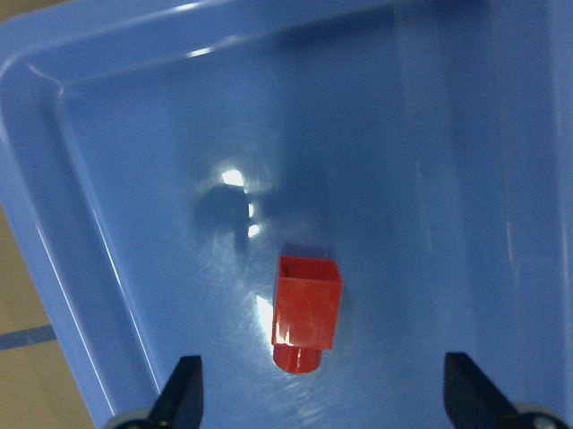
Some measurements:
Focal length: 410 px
- what is distance of the spot at (204, 374) to the camera
In cm, please.
- Roughly 24.6 centimetres.
- Give the depth of the tray near (403, 162) relative to the camera. In cm, please.
- Looks like 21.8 centimetres.
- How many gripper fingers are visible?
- Two gripper fingers are visible.
- Quick one: depth of the spot at (125, 54)? In cm, please.
- 19.0 centimetres from the camera.
- How far is the tray near (403, 162) from the spot at (440, 39)? In cm, please.
- Estimated: 6.2 centimetres.
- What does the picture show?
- A red block-like piece with a rounded end lies in a blue plastic tray, with dark gripper fingertips at the bottom edge.
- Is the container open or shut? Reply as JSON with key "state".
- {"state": "open"}
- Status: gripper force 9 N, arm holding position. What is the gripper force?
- The gripper force is 9 N.
